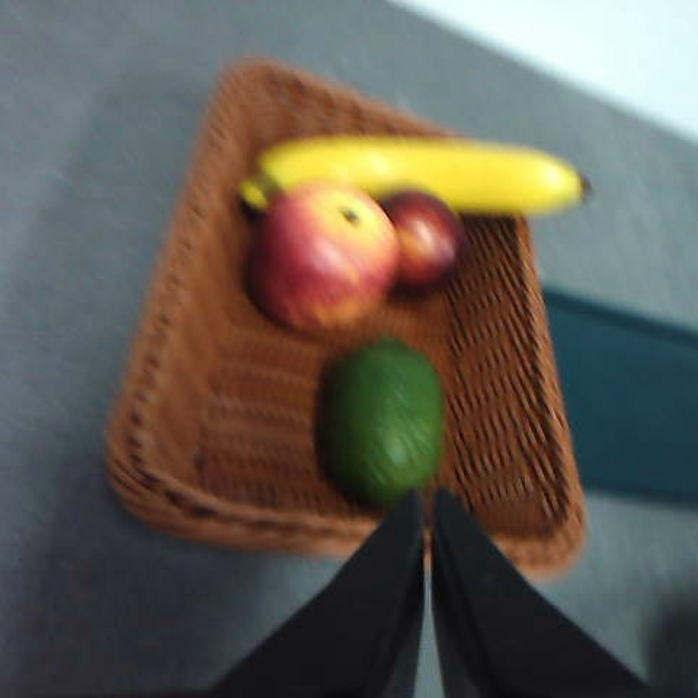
> Is the dark green avocado at (383, 419) currently positioned right of the claw?
no
> quick one: gripper goes right, does it move toward the brown wicker basket at (183, 438)?
no
> Is the yellow banana at (419, 172) situated within 0.6m of the tips of the gripper's fingers, straight-line?
yes
> is the yellow banana at (419, 172) down or up from the dark green avocado at (383, 419) in the photo? one word answer
up
> Does forward motion of 0.3m put the gripper's fingertips on the far side of the point level with the dark green avocado at (383, 419)?
yes
